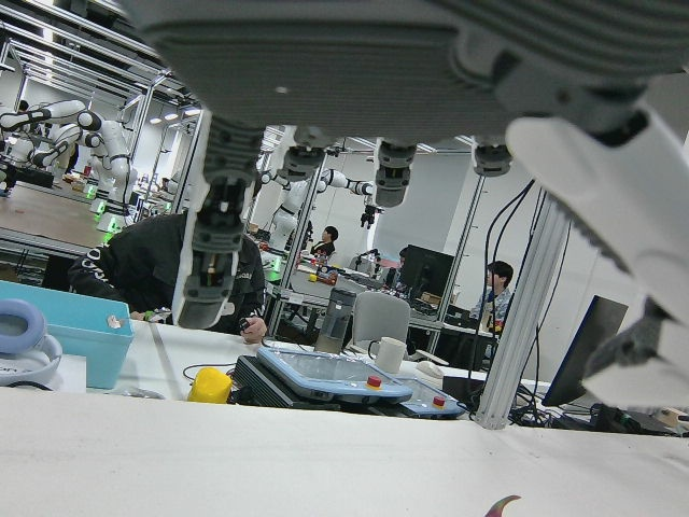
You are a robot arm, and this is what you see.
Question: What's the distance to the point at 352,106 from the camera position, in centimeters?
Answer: 8.9

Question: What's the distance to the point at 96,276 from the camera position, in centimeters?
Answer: 120.8

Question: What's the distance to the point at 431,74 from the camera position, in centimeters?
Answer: 8.2

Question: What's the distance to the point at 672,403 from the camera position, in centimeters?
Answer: 10.8

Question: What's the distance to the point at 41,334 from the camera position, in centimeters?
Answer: 73.4

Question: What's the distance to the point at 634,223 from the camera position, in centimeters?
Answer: 8.0

